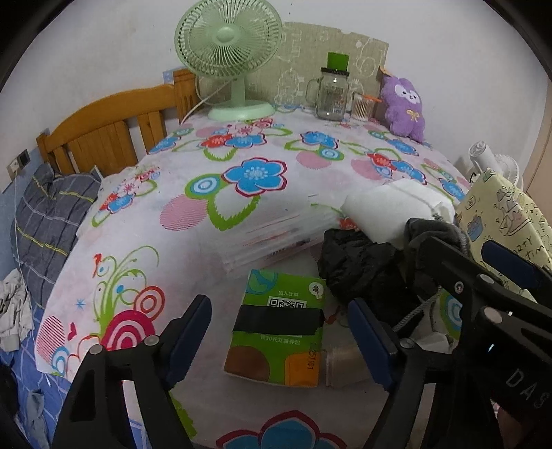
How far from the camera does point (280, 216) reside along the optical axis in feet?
0.697

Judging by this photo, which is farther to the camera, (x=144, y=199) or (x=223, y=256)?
(x=144, y=199)

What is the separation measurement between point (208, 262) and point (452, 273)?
173 mm

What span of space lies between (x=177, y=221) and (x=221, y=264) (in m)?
0.076

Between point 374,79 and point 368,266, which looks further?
point 374,79

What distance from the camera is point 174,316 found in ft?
0.454

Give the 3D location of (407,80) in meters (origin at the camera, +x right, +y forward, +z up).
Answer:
(0.407, 0.427, 0.504)

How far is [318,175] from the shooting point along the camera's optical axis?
271mm

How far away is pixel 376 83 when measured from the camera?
0.470m

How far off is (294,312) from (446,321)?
14.5cm

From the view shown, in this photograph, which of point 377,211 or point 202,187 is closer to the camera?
point 377,211

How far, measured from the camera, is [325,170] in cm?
28.2

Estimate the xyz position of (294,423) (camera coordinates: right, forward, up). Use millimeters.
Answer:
(10, 94, -111)

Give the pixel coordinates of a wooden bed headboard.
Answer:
(110,128)

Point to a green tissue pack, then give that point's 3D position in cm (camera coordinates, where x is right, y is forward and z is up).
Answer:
[279, 326], at (0.1, 11.6, -4.9)

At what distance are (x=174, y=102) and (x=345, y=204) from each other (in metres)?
0.626

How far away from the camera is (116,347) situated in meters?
0.112

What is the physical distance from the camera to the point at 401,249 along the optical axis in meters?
0.126

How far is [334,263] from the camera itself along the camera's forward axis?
148mm
